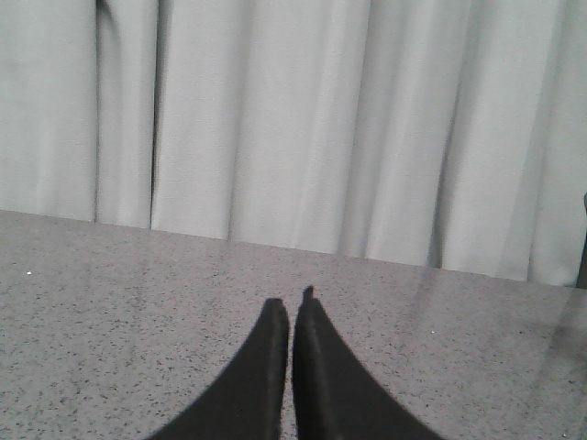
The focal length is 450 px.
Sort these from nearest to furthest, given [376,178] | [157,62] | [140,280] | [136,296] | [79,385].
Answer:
[79,385], [136,296], [140,280], [157,62], [376,178]

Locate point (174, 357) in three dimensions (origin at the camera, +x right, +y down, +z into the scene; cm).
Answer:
(-9.2, 12.0, 35.2)

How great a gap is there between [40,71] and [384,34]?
17.35 inches

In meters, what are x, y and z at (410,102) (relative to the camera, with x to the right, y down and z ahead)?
(0.153, -0.131, 0.598)

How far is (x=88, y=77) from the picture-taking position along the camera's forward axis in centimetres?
58.1

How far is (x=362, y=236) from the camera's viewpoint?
2.174ft

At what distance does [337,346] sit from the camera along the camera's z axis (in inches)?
3.46

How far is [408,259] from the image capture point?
0.664m

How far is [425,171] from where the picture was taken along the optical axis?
63.5 centimetres

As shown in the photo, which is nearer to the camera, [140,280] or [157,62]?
[140,280]

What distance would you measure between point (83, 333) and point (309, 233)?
33.5 centimetres

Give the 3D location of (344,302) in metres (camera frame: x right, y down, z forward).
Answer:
(0.055, 0.110, 0.497)

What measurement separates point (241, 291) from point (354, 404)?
1.391 feet

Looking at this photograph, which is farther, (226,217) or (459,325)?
(226,217)

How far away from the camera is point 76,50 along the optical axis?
0.568m

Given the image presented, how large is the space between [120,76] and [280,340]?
0.572 meters

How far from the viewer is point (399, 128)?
60.8 centimetres

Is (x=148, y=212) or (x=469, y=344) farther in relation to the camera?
(x=148, y=212)

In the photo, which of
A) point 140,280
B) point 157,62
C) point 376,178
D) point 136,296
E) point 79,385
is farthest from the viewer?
point 376,178

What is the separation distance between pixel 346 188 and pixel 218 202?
0.581 ft

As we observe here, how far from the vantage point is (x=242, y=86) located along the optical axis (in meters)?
0.606

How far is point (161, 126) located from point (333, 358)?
55.8cm

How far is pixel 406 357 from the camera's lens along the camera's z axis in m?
0.406
